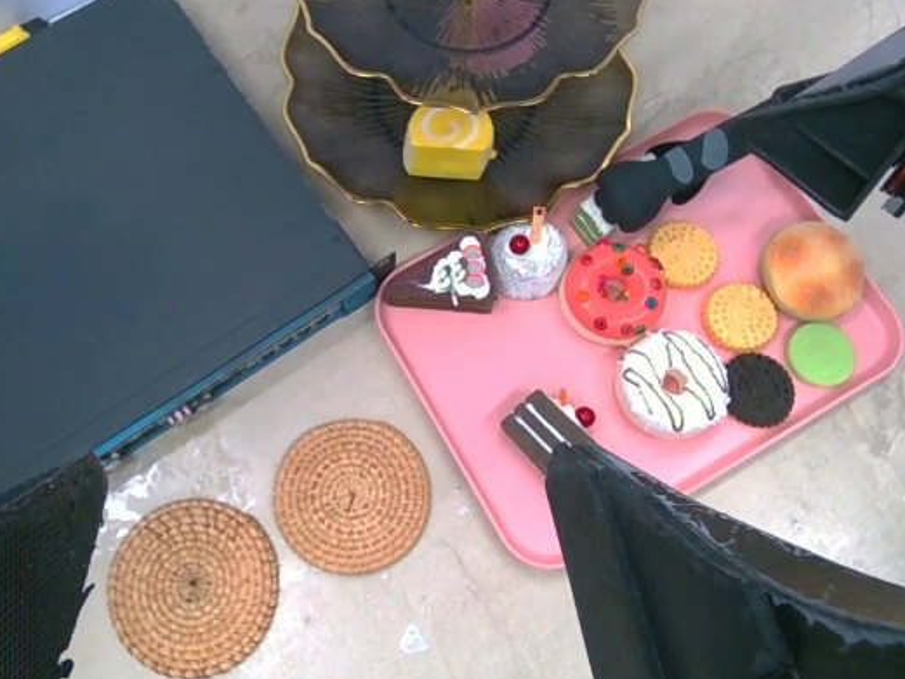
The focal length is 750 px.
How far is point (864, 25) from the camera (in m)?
0.564
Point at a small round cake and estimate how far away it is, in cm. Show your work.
Location: (671, 372)
Edges: (642, 340), (702, 430)
Size in the image = sqrt((702 - 642)^2 + (430 - 340)^2) = 108 px
True size ≈ 6.5 cm
Depth = focal length * true size / size in the image = 750 * 6.5 / 108 = 45.1 cm
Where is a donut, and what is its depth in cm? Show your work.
Location: (614, 289)
Edges: (562, 289), (664, 299)
Size in the image = sqrt((664 - 562)^2 + (299 - 289)^2) = 102 px
True size ≈ 6.4 cm
Depth = focal length * true size / size in the image = 750 * 6.4 / 102 = 47.1 cm
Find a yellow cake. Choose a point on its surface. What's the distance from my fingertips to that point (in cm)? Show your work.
Where the fingertips would meet: pixel (338, 462), depth ≈ 14.8 cm
Yellow cake: pixel (450, 136), depth ≈ 49.6 cm
Forward = object depth - fingertip depth = 49.6 - 14.8 = 34.8 cm
Right of the fingertips ≈ 5.6 cm
Down from the fingertips ≈ -15.7 cm
Total distance = sqrt(forward^2 + right^2 + down^2) = sqrt(34.8^2 + 5.6^2 + (-15.7)^2) = 38.6 cm
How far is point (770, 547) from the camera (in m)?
0.090
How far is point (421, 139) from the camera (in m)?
0.495
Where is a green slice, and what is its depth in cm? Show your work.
Location: (819, 346)
Edges: (787, 355), (855, 355)
Size in the image = 855 - 787 = 68 px
True size ≈ 4.4 cm
Depth = focal length * true size / size in the image = 750 * 4.4 / 68 = 48.5 cm
